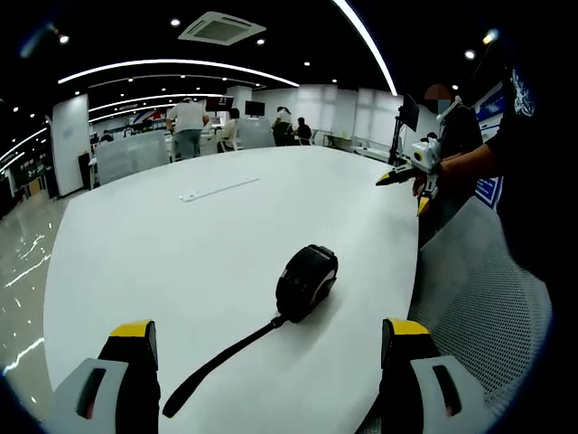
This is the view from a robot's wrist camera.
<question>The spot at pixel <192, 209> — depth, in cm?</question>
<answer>47.7 centimetres</answer>
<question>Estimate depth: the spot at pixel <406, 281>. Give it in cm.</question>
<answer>28.3 centimetres</answer>
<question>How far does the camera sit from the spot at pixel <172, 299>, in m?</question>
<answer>0.231 metres</answer>
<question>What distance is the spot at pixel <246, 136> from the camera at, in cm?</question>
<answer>164.8 centimetres</answer>
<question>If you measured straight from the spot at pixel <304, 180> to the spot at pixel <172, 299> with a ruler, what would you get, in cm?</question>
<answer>66.3 centimetres</answer>
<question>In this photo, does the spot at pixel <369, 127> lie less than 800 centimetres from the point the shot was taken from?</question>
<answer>yep</answer>
